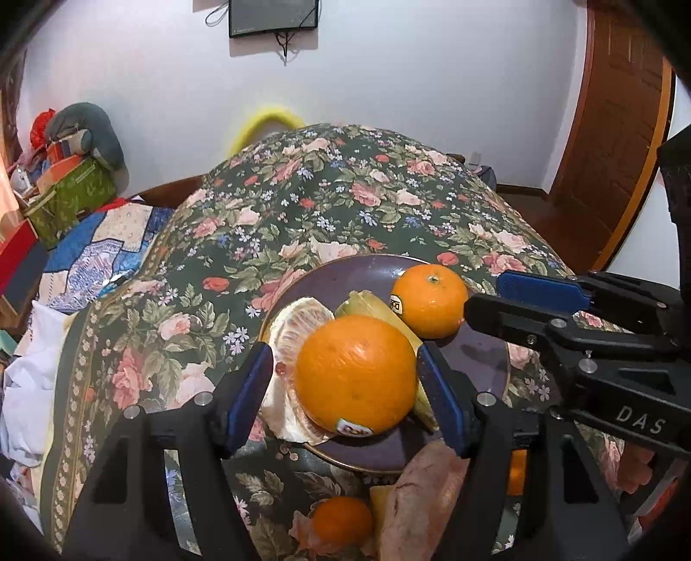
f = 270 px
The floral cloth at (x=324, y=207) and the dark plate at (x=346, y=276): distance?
5.9 in.
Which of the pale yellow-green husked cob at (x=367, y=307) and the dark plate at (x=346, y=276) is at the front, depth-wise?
The pale yellow-green husked cob.
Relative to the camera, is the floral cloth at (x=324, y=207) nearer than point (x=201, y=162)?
Yep.
